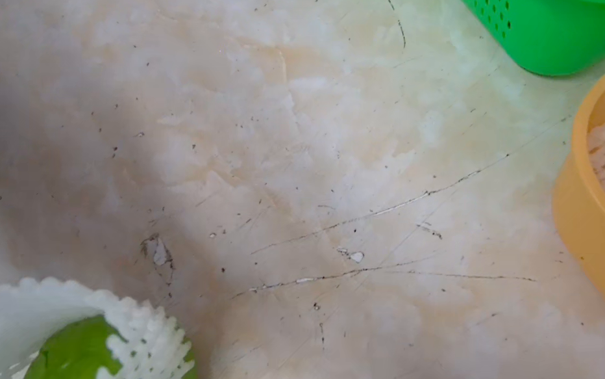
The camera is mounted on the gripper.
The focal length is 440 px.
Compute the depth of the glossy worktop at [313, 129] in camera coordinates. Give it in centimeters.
About 29.2 centimeters
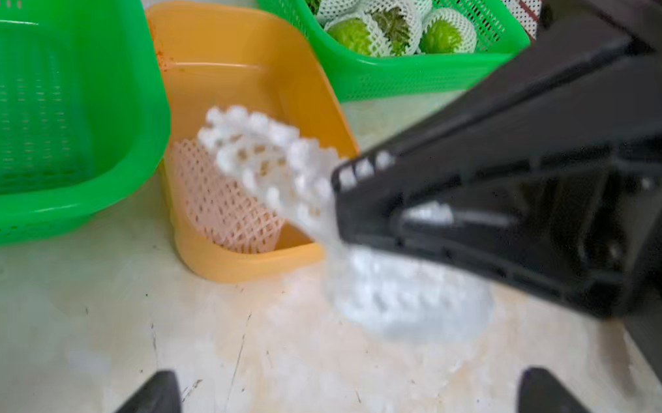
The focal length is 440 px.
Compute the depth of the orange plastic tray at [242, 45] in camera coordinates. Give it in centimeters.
About 43.8 centimeters
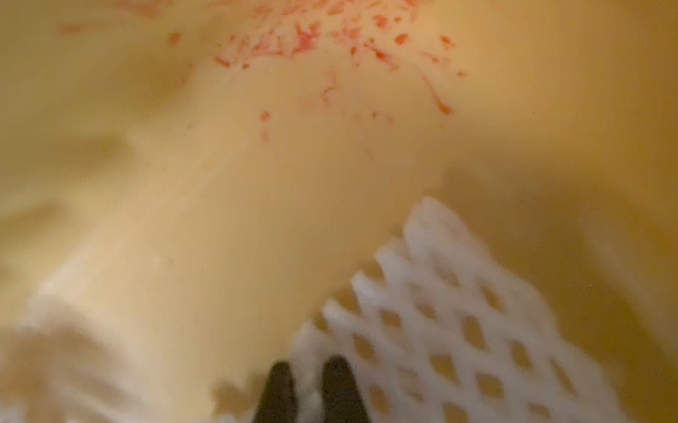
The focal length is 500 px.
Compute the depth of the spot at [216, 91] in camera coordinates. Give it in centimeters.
About 9.3 centimeters
